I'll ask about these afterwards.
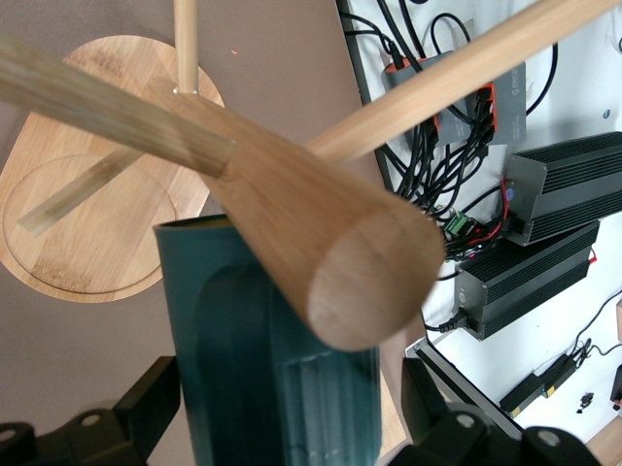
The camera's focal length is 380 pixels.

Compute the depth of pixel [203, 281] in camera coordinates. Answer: ~98 mm
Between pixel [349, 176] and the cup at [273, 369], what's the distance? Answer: ~50 mm
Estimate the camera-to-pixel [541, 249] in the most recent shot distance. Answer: ~547 mm
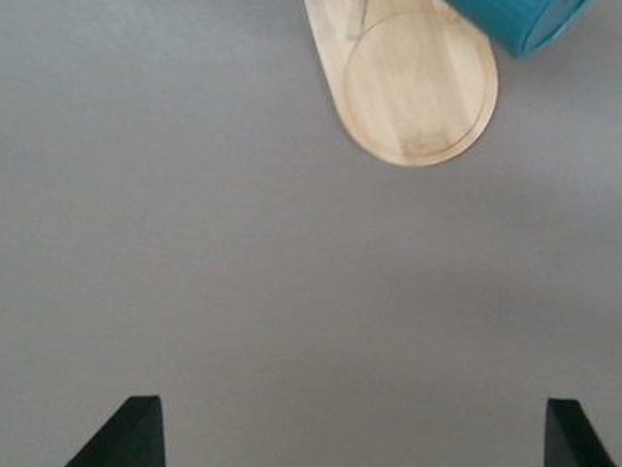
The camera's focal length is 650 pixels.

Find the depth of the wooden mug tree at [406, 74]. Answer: ~525 mm
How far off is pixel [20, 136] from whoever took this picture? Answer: ~557 mm
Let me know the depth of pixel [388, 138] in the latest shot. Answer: ~537 mm
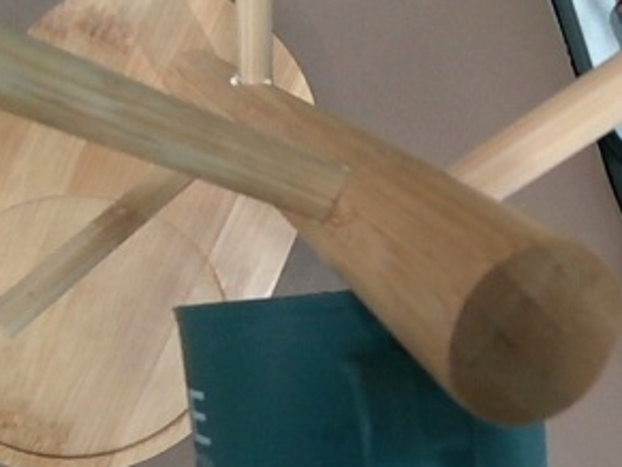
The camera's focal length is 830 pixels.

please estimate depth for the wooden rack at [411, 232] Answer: ~110 mm
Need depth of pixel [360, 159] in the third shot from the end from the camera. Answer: ~394 mm
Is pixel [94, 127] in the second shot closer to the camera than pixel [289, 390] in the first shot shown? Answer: Nope
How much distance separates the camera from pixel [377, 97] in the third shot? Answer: ~387 mm
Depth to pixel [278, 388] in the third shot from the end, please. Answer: ~88 mm
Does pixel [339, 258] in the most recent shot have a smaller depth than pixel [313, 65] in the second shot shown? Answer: Yep
